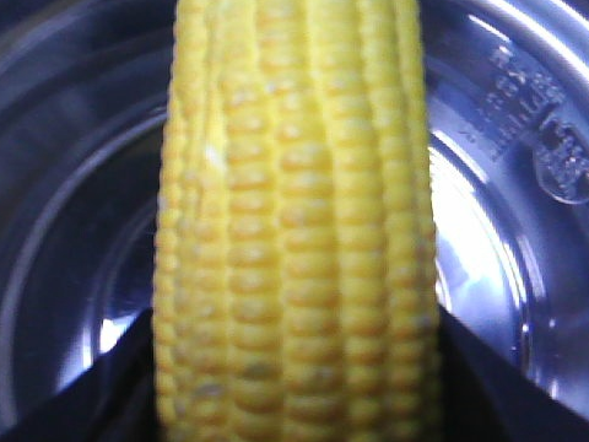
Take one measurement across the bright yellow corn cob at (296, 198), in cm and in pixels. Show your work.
Real span ≈ 4.2 cm
Edges: (160, 198), (430, 198)
Apparent span = 430 - 160 = 270 px
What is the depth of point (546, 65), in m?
0.189
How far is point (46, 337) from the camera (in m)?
0.207
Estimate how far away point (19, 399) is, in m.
0.192
